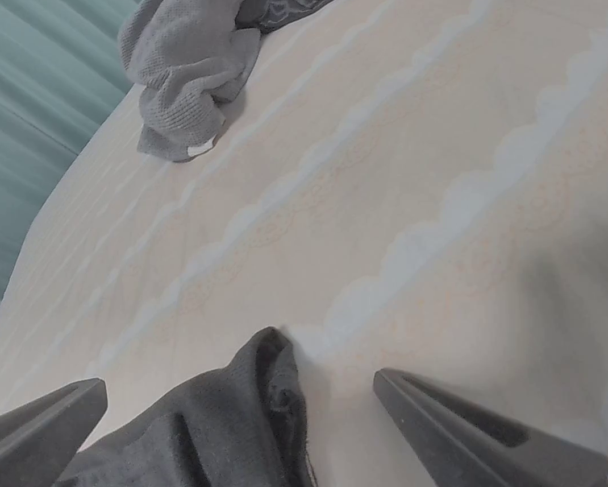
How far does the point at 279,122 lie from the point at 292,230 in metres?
0.091

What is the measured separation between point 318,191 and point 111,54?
1.386 m

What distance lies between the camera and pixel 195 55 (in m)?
0.227

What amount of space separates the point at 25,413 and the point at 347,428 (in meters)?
0.094

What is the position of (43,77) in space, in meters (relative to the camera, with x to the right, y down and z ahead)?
(-1.125, -0.766, 0.863)

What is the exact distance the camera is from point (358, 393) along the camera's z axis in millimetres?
92

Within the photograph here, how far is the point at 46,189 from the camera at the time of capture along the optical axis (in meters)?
1.248

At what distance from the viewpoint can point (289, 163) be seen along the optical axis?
16.4 centimetres

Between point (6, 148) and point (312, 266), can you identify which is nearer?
point (312, 266)

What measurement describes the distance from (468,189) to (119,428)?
207 mm

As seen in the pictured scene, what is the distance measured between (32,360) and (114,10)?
4.353 feet

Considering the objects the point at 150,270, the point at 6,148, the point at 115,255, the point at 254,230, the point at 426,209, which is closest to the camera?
the point at 426,209

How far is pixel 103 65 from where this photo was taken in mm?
959

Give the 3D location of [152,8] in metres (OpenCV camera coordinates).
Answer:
(-0.142, -0.244, 0.221)

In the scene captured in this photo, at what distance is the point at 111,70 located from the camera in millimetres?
991

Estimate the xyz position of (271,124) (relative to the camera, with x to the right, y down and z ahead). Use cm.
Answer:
(-2.0, -8.2, 19.4)

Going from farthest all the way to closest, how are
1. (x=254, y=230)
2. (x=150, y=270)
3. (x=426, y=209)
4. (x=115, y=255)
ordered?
1. (x=115, y=255)
2. (x=150, y=270)
3. (x=254, y=230)
4. (x=426, y=209)

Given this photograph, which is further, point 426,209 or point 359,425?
point 426,209

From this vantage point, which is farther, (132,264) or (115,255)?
(115,255)

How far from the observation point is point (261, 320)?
12.5cm

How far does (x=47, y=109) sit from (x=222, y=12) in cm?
138.9

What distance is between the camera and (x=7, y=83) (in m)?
0.795

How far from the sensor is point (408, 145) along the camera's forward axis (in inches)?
4.97
